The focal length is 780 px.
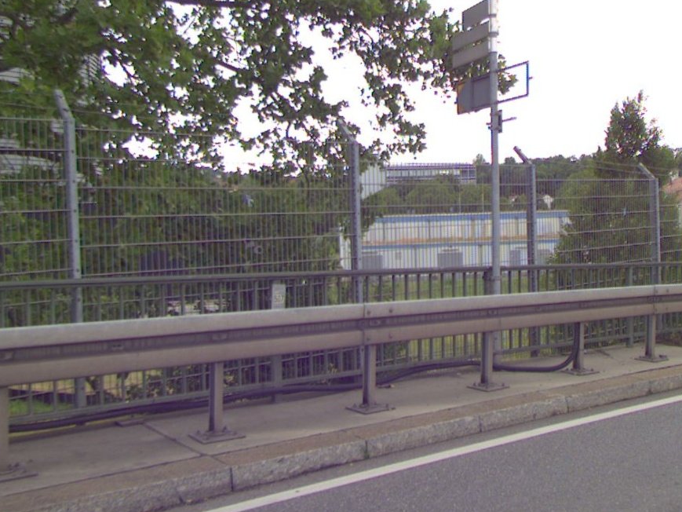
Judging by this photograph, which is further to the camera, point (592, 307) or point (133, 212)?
point (592, 307)

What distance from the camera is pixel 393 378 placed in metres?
29.3

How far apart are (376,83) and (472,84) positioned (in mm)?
2103

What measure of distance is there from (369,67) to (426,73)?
240cm

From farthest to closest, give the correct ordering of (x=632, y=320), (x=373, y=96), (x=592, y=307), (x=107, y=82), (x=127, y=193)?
(x=373, y=96)
(x=632, y=320)
(x=107, y=82)
(x=592, y=307)
(x=127, y=193)

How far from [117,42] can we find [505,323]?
4.38 m

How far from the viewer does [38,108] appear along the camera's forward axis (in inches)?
302

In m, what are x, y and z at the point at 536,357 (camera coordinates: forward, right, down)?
(8.24, 2.09, 1.05)

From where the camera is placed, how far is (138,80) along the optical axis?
7.44 meters

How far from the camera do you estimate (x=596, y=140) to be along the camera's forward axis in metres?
13.9

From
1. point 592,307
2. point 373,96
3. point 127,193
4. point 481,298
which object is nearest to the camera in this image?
point 481,298

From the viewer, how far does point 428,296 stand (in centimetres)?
626

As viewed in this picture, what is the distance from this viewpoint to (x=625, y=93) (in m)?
13.7

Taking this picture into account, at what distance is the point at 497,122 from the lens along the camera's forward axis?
297 inches

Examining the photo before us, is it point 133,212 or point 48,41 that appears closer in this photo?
point 133,212

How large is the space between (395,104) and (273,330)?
4.98m

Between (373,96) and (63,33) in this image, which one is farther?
(373,96)

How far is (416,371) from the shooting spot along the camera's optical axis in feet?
100

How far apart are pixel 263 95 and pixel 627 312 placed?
6.03 metres

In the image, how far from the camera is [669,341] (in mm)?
9610

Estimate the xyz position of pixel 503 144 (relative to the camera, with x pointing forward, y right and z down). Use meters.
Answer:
(8.48, 1.80, -1.19)

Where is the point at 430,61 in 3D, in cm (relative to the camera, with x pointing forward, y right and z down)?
(1002, 117, -244)

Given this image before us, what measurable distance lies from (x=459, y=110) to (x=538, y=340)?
102 inches
